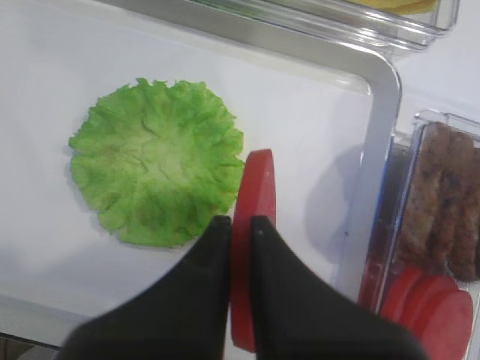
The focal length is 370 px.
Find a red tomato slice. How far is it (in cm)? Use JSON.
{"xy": [257, 189], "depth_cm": 12.9}
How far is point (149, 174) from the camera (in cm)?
25.3
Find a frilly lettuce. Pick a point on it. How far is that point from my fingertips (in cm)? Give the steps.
Where the fingertips would meet: pixel (240, 243), depth ≈ 12.2 cm
Frilly lettuce: pixel (159, 191), depth ≈ 25.2 cm
Forward = object depth - fingertip depth = 25.2 - 12.2 = 13.0 cm
Right of the fingertips ≈ -5.7 cm
Down from the fingertips ≈ -0.9 cm
Distance = sqrt(forward^2 + right^2 + down^2) = sqrt(13.0^2 + (-5.7)^2 + (-0.9)^2) = 14.2 cm
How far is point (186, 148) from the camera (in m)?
0.257
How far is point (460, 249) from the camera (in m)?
0.226
